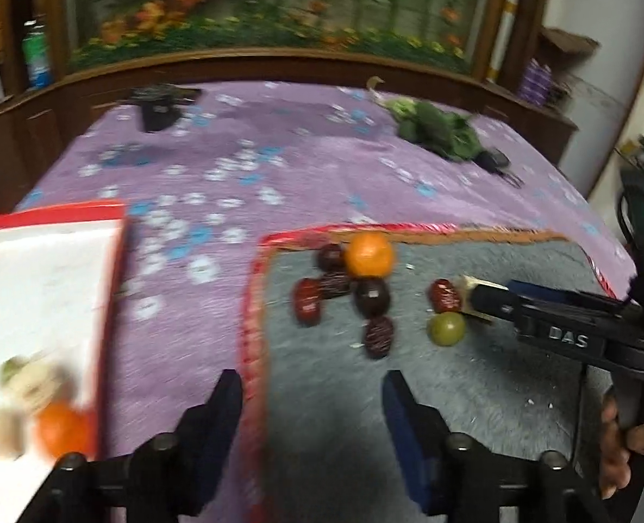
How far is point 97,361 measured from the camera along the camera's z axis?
0.495 feet

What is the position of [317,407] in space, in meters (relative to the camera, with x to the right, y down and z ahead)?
(-0.002, 0.080, 0.173)

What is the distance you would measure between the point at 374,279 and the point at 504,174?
0.364 meters

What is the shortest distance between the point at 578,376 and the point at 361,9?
1.401 meters

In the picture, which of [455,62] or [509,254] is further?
[455,62]

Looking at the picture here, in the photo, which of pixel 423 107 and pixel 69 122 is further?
pixel 69 122

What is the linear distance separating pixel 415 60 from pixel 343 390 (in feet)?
4.692

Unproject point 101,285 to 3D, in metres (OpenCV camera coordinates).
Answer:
(-0.167, 0.015, 0.215)

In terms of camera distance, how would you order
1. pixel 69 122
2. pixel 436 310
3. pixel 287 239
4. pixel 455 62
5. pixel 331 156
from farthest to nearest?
pixel 455 62 > pixel 69 122 > pixel 331 156 > pixel 287 239 > pixel 436 310

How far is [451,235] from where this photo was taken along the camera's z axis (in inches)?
11.68

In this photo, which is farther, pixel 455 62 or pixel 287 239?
pixel 455 62

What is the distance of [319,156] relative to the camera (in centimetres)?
38.7

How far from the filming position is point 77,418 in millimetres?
124

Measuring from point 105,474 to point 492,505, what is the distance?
93 millimetres

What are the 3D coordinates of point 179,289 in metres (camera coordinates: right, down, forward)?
(-0.103, 0.019, 0.227)

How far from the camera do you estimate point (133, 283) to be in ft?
0.739

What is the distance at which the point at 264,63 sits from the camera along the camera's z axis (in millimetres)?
1079

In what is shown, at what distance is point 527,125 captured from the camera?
1.244 metres

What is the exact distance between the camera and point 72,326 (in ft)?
0.602

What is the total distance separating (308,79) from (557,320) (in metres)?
1.267

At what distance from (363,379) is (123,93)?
1353 mm

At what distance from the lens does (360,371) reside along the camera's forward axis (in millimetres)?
193

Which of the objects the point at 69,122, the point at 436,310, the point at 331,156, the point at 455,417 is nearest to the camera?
the point at 455,417
